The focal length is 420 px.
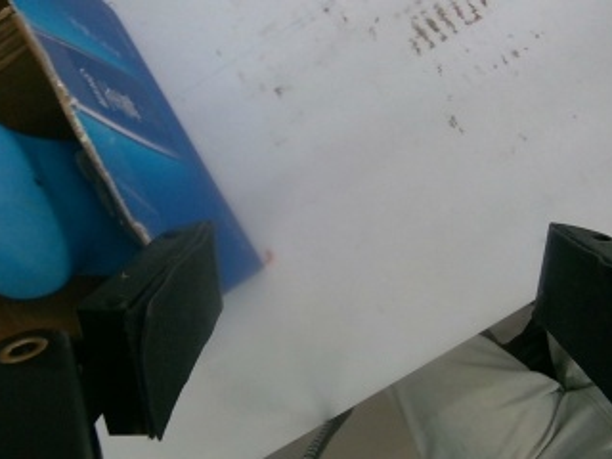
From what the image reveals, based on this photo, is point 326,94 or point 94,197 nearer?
point 94,197

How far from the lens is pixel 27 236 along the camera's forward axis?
0.190m

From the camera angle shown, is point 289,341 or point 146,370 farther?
point 289,341

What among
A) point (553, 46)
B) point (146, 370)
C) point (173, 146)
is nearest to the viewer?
point (146, 370)

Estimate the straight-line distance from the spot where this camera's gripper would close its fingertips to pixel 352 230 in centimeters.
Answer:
23.1

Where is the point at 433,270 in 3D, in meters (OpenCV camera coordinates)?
(0.106, 0.034, 0.338)

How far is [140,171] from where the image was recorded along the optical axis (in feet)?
0.720

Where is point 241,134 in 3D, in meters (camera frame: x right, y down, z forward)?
(-0.052, -0.078, 0.346)

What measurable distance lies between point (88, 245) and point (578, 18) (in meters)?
0.390

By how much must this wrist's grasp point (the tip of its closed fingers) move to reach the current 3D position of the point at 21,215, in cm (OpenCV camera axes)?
(-14.1, -1.4, 7.6)

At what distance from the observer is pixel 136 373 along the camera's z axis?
0.069 metres

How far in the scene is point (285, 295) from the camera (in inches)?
13.75

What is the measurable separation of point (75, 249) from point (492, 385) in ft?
1.481

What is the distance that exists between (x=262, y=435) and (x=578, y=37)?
16.65 inches

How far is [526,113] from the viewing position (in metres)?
0.326

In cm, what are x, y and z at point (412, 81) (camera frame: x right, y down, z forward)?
(8.7, -12.1, 33.2)

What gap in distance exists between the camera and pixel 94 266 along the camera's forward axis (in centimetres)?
23.1

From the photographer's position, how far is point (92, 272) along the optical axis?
0.767 feet

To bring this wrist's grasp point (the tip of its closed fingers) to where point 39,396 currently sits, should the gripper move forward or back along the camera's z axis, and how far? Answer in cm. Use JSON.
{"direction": "back", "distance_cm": 5.5}

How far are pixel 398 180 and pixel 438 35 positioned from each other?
12.2 centimetres

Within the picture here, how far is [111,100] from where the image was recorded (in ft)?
0.769

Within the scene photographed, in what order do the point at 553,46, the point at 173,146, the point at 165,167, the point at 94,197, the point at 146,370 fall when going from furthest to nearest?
the point at 553,46 → the point at 173,146 → the point at 165,167 → the point at 94,197 → the point at 146,370

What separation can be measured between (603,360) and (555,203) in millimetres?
299

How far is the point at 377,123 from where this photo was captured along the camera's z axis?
13.24 inches

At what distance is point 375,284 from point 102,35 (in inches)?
10.40

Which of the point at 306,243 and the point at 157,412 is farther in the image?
the point at 306,243

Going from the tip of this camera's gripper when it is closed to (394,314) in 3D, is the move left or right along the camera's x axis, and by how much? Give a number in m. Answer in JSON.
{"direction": "right", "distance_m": 0.056}
